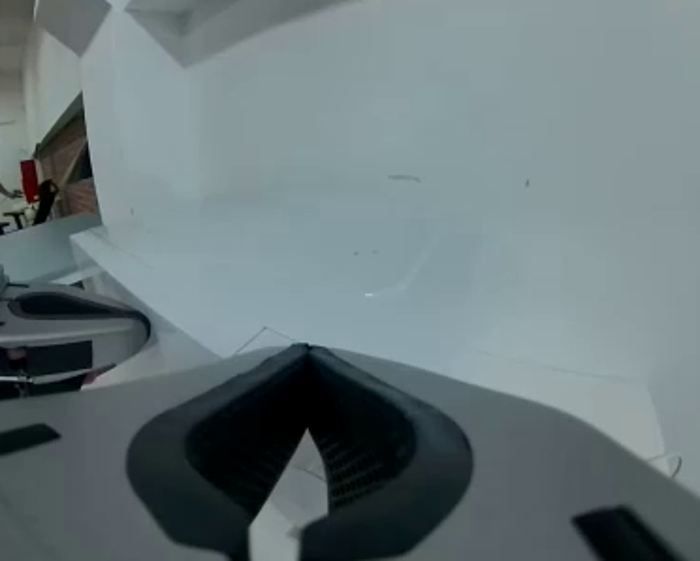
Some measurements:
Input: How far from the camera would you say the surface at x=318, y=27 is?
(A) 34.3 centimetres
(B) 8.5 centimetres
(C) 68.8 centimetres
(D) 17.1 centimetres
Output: (A)
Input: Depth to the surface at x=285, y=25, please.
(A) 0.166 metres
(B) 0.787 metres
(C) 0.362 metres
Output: (C)
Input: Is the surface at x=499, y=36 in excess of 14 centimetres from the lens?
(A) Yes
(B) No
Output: (A)
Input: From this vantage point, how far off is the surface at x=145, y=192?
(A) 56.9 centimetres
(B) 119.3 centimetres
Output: (A)
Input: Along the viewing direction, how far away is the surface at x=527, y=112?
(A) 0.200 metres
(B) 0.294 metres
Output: (B)
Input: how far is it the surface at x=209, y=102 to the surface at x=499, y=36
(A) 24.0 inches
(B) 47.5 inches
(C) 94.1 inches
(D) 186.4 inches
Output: (A)
